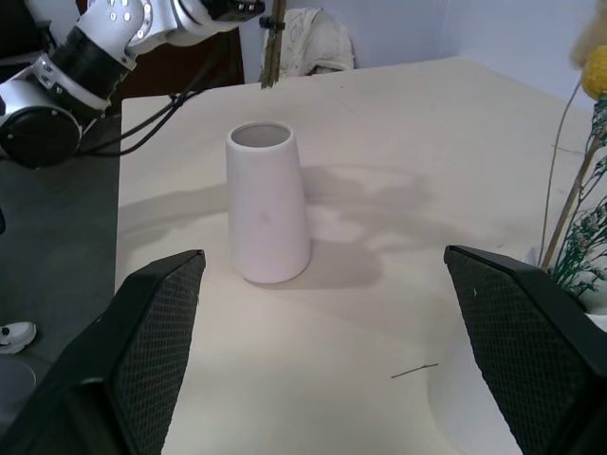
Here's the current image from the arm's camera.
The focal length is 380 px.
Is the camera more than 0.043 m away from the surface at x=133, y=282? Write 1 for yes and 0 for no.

1

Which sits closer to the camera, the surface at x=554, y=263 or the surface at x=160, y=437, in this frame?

surface at x=160, y=437

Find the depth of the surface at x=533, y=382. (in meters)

0.066

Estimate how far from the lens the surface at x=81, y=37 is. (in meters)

0.311

